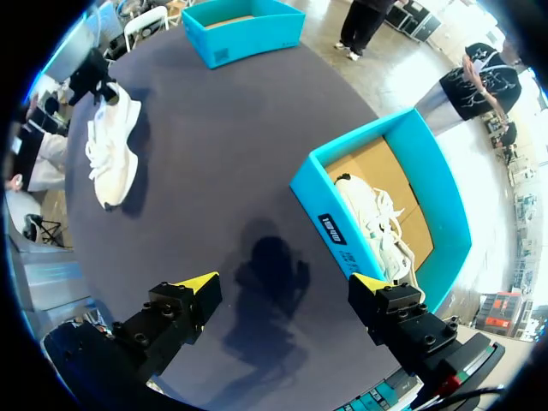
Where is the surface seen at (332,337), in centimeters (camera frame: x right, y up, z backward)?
(10.5, -28.8, -32.4)

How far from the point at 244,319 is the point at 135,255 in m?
0.271

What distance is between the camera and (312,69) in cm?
40.4

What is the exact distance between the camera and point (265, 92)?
370mm

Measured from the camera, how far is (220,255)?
0.314 meters

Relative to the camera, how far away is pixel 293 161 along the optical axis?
1.168 ft

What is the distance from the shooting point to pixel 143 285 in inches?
10.80

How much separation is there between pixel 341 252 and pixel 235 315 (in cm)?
23.6

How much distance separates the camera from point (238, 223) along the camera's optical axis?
0.326 m

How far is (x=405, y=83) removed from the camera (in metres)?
1.626

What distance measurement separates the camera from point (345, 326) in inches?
13.05

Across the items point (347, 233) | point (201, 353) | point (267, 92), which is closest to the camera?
point (347, 233)

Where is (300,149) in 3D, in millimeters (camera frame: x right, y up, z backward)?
(29, 128, -362)

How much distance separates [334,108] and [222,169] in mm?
310

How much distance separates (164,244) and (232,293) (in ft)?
0.547

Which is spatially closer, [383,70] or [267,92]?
[267,92]

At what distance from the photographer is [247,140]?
1.140ft

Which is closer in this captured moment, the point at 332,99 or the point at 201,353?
the point at 201,353

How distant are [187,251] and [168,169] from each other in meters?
0.176

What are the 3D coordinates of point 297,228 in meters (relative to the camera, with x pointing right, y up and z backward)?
(0.022, -0.033, -0.341)

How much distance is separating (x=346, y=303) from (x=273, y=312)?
15.7 centimetres

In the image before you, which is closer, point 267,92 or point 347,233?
point 347,233

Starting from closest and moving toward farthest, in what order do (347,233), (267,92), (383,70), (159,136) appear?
(347,233), (159,136), (267,92), (383,70)
